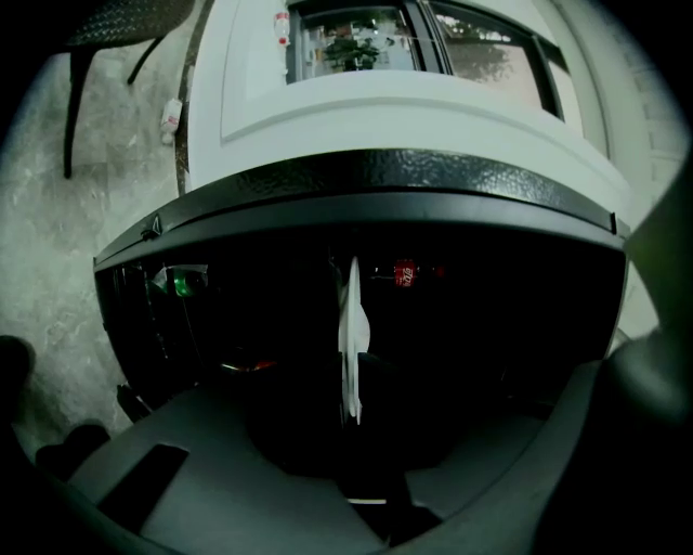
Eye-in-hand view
what's the real distance the spot at (278, 134) to the spot at (309, 126)
Options: 8.5 cm | 4.1 cm | 17.6 cm | 36.3 cm
8.5 cm
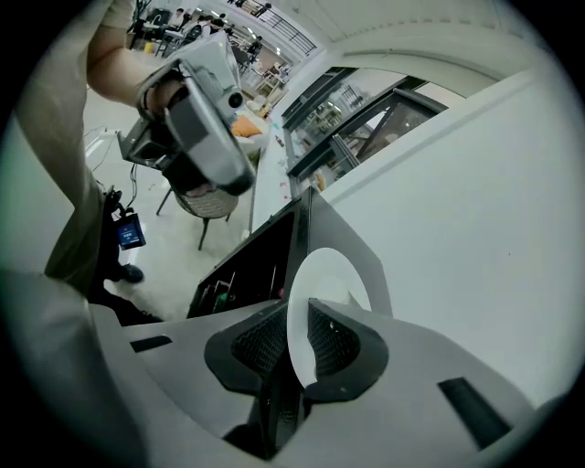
what's the real distance the spot at (350, 132) to the spot at (323, 306)
Options: 231.9 cm | 157.3 cm | 72.4 cm | 106.7 cm
157.3 cm
